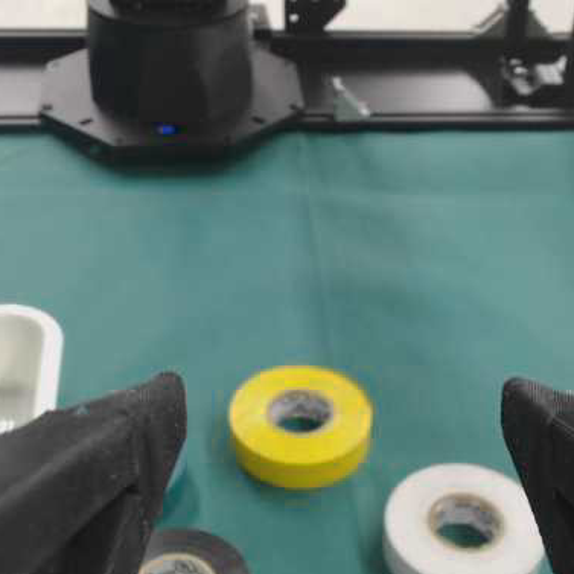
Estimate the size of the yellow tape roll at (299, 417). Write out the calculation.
Physical size ≈ 7.2 cm
Edge pixels: (230, 428), (370, 428)
Size in pixels = 370 - 230 = 140 px
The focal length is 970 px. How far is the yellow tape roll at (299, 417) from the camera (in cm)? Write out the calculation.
Depth = focal length · physical size / size in pixels = 970 · 7.2 / 140 = 49.9 cm
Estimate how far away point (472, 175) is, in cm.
74.6
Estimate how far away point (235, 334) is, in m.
0.583
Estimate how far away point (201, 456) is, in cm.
50.3
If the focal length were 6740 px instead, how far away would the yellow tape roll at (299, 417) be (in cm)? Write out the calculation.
Depth = focal length · physical size / size in pixels = 6740 · 7.2 / 140 = 346.6 cm
